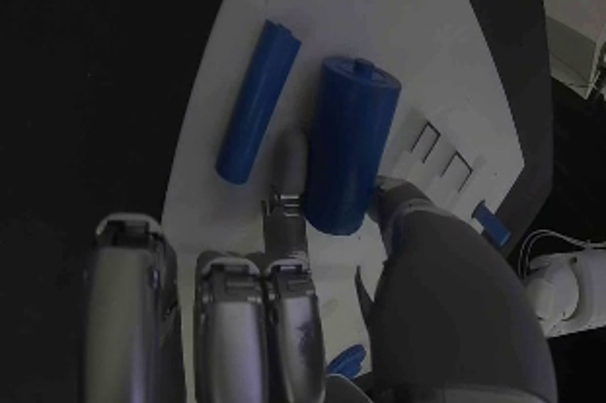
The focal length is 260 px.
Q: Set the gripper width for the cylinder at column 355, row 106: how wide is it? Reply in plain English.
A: 29 millimetres or so.
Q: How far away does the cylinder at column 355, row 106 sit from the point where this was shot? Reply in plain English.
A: About 93 millimetres.
